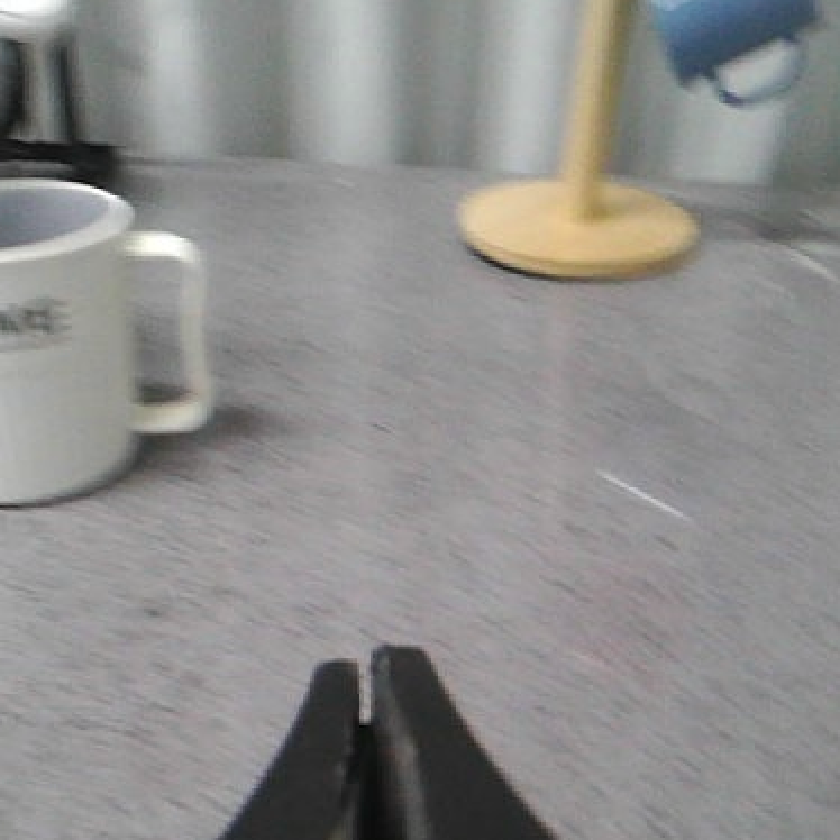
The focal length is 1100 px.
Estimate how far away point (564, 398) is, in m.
0.458
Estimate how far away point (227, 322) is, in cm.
53.3
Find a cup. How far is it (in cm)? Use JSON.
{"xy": [3, 270], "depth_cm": 34.6}
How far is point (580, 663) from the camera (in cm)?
31.9
